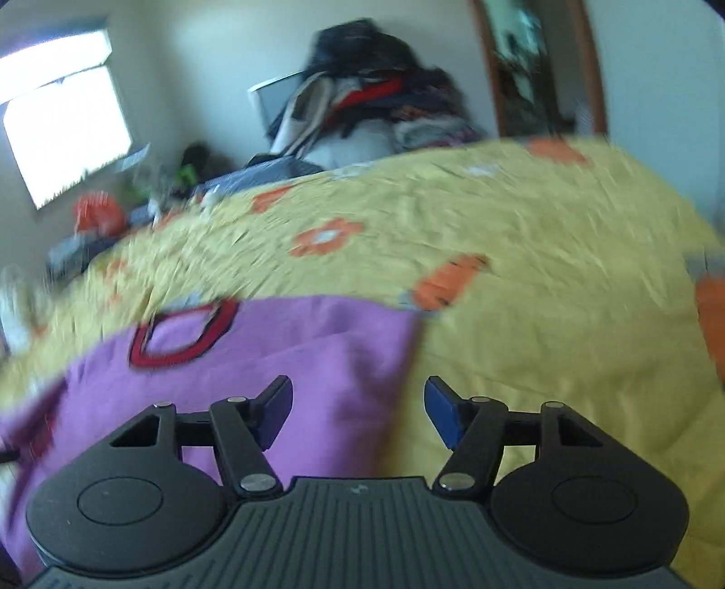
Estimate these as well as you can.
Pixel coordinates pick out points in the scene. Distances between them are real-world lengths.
line length point column 118, row 265 to point column 215, row 427	32.7 inches
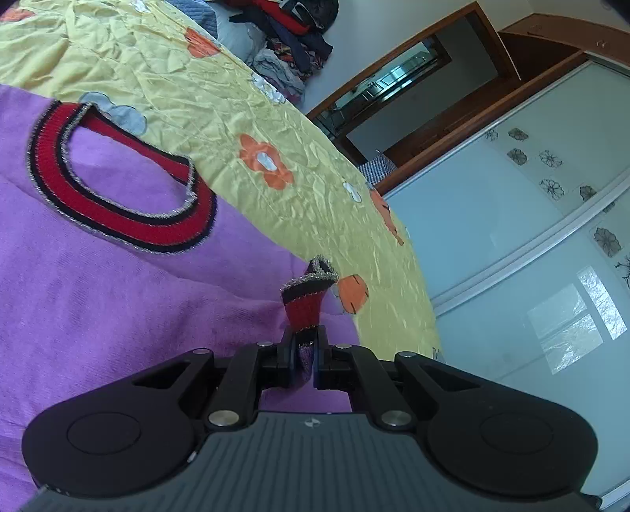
line length point column 445, row 186 to point column 291, row 88	49.1 inches
